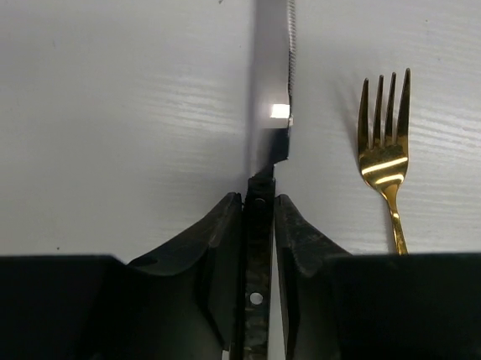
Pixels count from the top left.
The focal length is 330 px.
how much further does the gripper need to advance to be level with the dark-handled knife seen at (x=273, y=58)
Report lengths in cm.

approx. 4.4 cm

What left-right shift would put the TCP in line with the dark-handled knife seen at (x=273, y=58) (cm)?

0.7 cm to the right

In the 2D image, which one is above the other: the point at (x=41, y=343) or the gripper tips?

the gripper tips

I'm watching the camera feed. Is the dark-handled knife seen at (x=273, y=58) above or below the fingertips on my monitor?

above

